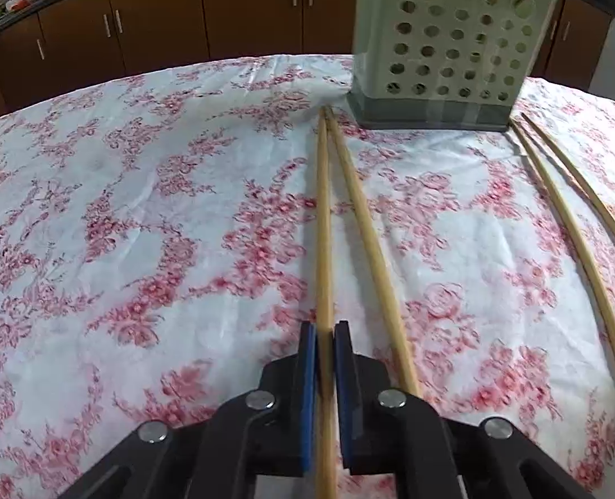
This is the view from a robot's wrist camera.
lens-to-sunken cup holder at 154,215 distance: sunken cup holder not visible
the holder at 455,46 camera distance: 18 centimetres
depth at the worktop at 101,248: 16 centimetres
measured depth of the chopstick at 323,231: 16 centimetres
